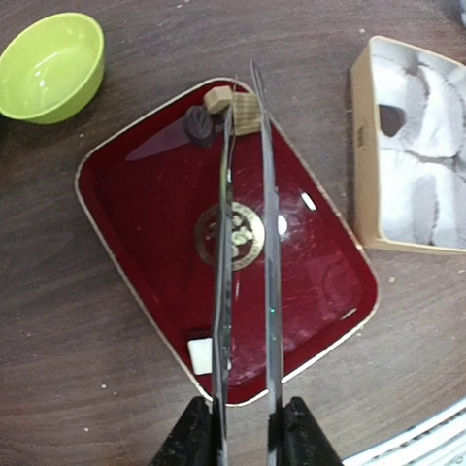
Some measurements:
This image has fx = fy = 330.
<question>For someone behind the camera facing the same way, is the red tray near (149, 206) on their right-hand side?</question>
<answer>no</answer>
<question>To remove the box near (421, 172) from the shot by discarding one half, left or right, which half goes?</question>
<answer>right</answer>
